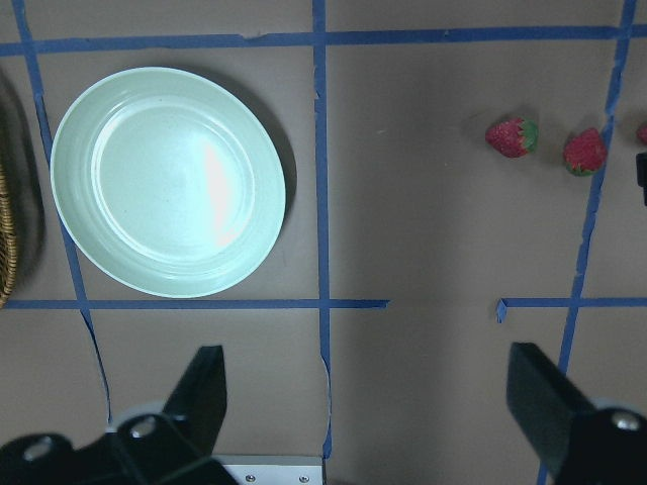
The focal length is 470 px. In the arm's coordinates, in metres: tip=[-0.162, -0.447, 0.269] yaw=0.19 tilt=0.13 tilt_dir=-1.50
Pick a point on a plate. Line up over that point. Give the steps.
Plate: at (169, 184)
Going straight down, the gripper lands at: (355, 183)
Error right in the picture ≈ -0.163 m
Error up in the picture ≈ 0.004 m
Picture right, in the arm's axes = (cos(yaw), sin(yaw)) = (cos(0.19), sin(0.19)) = (0.982, 0.189)
Picture up, in the arm's axes = (-sin(yaw), cos(yaw)) = (-0.189, 0.982)
Move = error right × picture right + error up × picture up = -0.163 × (0.982, 0.189) + 0.004 × (-0.189, 0.982) = (-0.161, -0.027) m
Goal = tip + move = (-0.162, -0.447) + (-0.161, -0.027) = (-0.323, -0.474) m
Distance to move = √((-0.161)² + (-0.027)²) = 0.163 m
Lined up before the move (within 0.02 m)? 0.163 ≥ 0.02, so no
